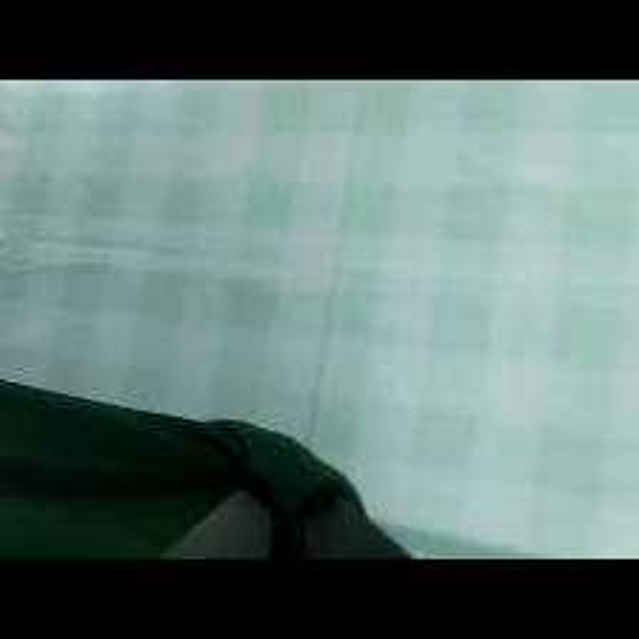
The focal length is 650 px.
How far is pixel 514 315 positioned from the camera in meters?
0.44

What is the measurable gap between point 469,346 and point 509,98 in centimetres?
17.6

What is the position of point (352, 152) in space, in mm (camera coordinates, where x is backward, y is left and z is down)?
(-492, -56, -153)

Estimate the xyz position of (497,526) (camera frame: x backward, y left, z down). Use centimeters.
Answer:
(-41.8, -14.1, 10.9)

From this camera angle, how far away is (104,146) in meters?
0.56

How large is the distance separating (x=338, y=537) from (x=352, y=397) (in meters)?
0.33

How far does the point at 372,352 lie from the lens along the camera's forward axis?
18.22 inches

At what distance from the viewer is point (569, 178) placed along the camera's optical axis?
0.44m

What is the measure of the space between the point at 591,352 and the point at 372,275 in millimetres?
153

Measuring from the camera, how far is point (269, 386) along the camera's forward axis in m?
0.48

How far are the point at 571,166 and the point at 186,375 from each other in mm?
310

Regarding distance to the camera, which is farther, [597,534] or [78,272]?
[78,272]

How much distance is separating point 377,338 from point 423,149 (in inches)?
5.52

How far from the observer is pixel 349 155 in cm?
49.6

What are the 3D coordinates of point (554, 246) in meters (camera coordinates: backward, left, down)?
(-0.437, -0.185, -0.072)

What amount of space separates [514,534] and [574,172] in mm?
241

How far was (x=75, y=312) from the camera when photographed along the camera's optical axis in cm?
54.9

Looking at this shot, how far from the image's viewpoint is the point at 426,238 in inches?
18.28

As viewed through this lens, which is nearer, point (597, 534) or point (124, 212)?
point (597, 534)

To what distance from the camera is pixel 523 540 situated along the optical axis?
411 millimetres
